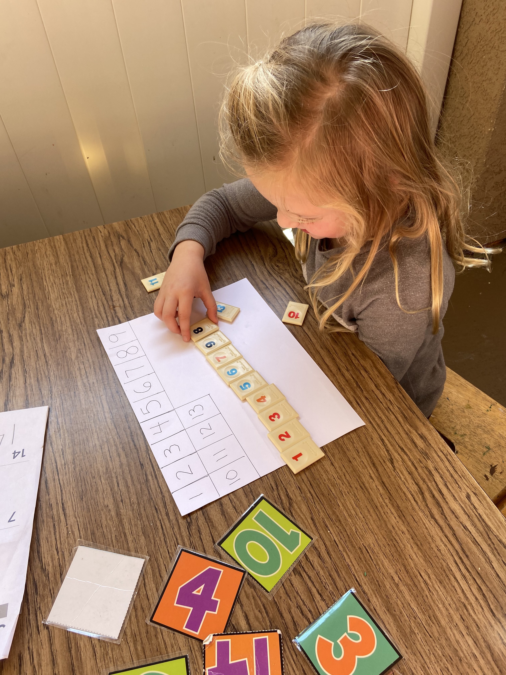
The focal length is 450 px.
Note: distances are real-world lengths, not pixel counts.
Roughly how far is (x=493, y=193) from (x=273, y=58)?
4.33 feet

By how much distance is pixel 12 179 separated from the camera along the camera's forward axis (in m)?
1.05

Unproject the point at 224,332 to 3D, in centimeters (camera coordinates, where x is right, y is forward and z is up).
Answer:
(-4, 68, 1)

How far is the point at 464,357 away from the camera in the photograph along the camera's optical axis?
4.99ft

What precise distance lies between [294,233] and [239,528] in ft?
1.85

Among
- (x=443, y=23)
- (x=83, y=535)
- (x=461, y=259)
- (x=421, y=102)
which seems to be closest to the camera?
(x=83, y=535)

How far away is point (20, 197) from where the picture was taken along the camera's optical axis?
3.57 feet

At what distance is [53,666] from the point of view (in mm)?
391

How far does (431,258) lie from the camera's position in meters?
0.62

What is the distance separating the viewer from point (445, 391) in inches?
34.4

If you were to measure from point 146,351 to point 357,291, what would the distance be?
329 millimetres

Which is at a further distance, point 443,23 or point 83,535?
point 443,23

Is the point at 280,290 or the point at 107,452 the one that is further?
the point at 280,290

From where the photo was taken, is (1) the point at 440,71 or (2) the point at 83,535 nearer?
(2) the point at 83,535

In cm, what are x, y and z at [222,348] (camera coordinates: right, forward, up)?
(-4, 65, -2)

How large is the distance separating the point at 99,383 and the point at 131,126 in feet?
2.48

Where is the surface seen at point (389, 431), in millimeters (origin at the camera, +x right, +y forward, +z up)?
(166, 541, -114)

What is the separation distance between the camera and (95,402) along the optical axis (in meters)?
0.59

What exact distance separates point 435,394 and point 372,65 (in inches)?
21.8

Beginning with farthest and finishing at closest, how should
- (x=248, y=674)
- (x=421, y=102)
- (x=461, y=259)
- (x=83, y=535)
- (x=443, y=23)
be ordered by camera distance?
(x=443, y=23)
(x=461, y=259)
(x=421, y=102)
(x=83, y=535)
(x=248, y=674)

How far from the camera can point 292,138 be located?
551mm

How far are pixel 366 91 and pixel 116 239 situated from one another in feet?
1.67

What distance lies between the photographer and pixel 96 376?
0.62 metres
